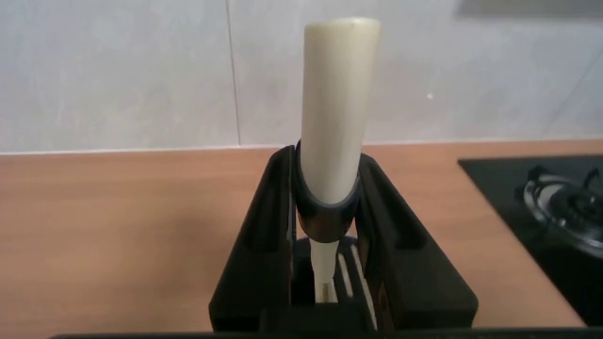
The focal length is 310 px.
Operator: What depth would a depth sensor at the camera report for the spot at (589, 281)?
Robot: 52.8 centimeters
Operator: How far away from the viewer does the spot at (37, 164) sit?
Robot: 62.2 centimeters
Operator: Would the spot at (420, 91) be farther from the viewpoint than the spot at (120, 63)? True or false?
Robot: true
